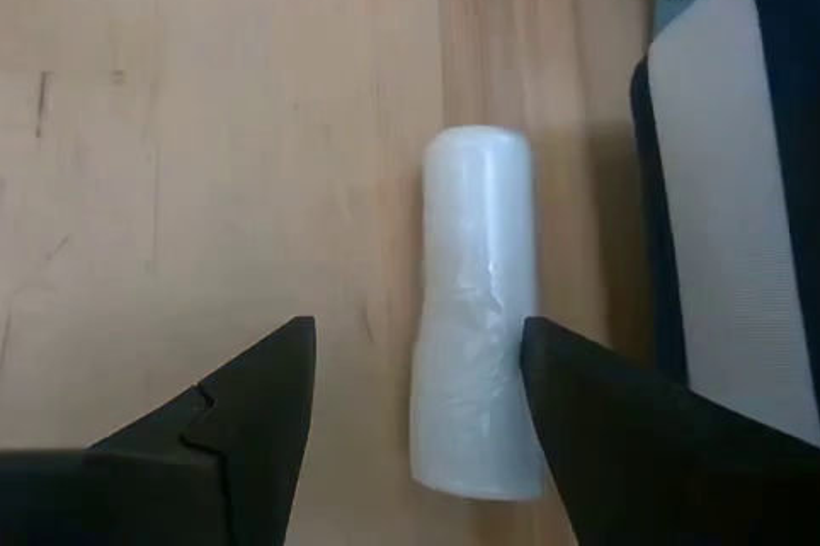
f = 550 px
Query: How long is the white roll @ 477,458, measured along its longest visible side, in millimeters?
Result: End to end, the white roll @ 477,458 spans about 76 millimeters.
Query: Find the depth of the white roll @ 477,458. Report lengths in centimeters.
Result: In camera coordinates, the white roll @ 477,458 has a depth of 10 centimeters.
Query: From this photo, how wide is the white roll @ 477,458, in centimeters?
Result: The estimated width of the white roll @ 477,458 is 2 centimeters.
